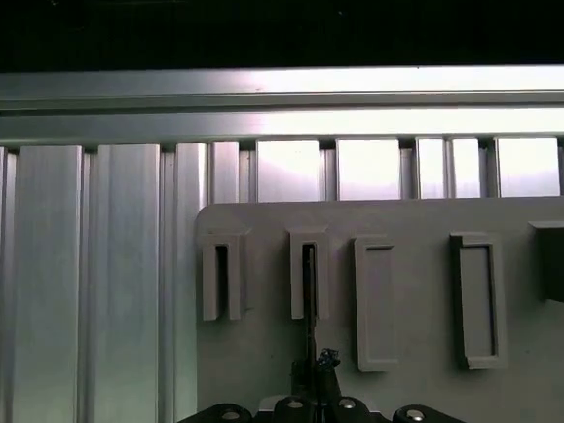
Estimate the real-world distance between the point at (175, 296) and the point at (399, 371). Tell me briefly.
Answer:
Around 11.0cm.
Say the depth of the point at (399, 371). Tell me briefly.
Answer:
About 17.7cm.
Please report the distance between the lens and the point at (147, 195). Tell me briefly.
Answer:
Maybe 18.8cm.
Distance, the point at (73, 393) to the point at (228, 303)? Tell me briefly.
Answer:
9.2cm
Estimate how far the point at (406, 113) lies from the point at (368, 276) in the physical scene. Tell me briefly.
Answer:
Best guess: 8.3cm.
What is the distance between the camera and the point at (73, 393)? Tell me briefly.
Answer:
Approximately 18.4cm.
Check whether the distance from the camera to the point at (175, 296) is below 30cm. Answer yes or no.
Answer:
Yes
